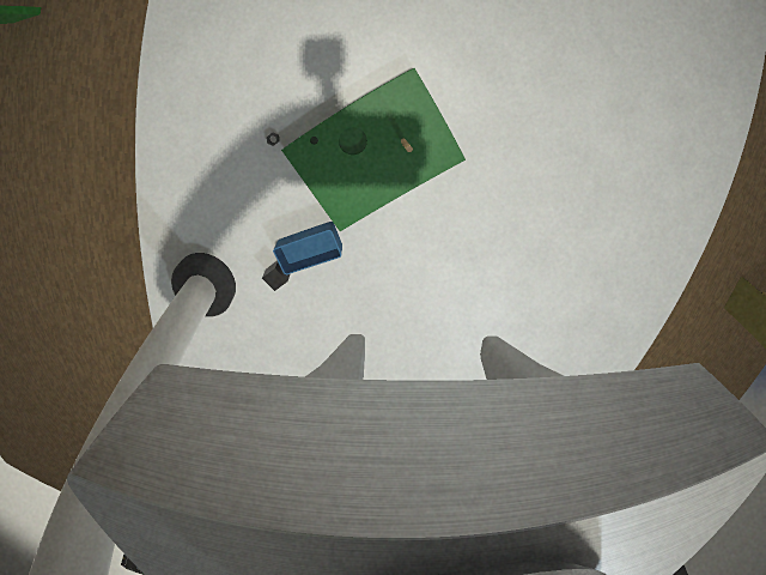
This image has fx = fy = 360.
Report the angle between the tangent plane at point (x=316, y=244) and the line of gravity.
90 deg
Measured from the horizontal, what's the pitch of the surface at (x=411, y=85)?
0 deg
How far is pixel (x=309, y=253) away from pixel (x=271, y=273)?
2.1 inches
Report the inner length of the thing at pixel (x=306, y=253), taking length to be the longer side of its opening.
2.8 inches
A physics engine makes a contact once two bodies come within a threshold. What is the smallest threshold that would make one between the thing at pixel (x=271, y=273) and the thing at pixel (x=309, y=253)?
0.2 inches
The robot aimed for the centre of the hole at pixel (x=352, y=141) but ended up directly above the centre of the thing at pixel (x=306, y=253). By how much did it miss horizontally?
5.4 inches
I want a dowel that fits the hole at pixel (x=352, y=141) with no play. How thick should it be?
1.2 inches
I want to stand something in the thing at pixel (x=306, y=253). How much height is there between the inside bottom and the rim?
1.0 inches
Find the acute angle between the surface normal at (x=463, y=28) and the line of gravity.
0 deg
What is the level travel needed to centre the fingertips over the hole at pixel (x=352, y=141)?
1.4 inches
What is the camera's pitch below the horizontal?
58 deg
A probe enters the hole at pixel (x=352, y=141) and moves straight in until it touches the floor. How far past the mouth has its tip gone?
0.3 inches
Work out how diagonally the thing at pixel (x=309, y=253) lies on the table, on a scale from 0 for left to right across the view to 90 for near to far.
17 deg
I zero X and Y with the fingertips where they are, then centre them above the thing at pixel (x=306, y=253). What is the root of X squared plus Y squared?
5.2 inches
